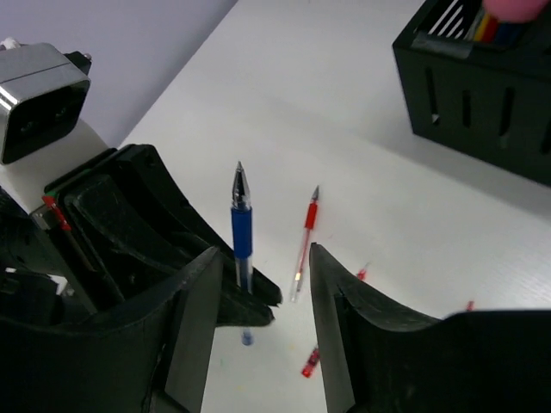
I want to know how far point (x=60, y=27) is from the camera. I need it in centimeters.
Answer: 53.0 cm
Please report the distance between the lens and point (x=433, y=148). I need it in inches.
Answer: 14.0 in
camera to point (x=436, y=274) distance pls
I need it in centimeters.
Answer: 30.6 cm
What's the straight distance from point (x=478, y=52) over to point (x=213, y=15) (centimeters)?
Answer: 58.8 cm
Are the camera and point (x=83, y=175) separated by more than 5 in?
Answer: yes
